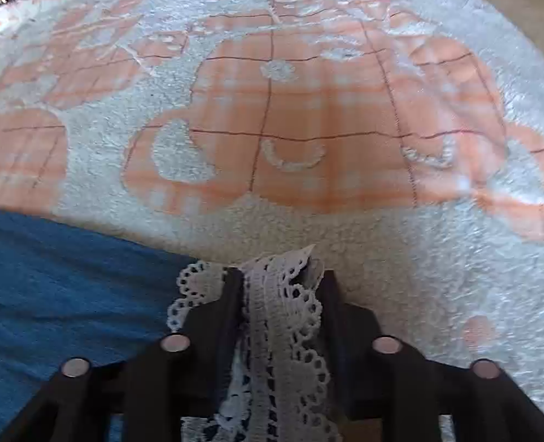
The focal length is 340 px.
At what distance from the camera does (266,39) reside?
234 millimetres

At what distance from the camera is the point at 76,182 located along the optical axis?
0.175 metres

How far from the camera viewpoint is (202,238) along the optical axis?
0.144 metres

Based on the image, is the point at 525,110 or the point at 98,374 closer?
the point at 98,374

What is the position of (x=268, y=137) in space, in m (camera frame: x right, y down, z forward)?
(-0.002, -0.044, 0.173)

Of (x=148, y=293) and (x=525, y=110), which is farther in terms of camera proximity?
(x=525, y=110)

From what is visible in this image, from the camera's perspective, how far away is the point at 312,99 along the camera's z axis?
185 mm

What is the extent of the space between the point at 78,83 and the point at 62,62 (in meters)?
0.083

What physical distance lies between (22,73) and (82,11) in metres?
0.171

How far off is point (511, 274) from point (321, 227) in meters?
0.086

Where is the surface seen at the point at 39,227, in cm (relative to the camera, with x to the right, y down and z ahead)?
(-12.3, 0.6, 14.7)

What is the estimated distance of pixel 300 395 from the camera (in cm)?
8.1

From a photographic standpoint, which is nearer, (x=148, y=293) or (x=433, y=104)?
(x=148, y=293)

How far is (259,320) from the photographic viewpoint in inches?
3.67

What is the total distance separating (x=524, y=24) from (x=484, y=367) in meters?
0.399

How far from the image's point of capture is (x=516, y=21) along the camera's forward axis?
0.256 meters

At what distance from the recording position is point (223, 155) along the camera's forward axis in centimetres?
17.0

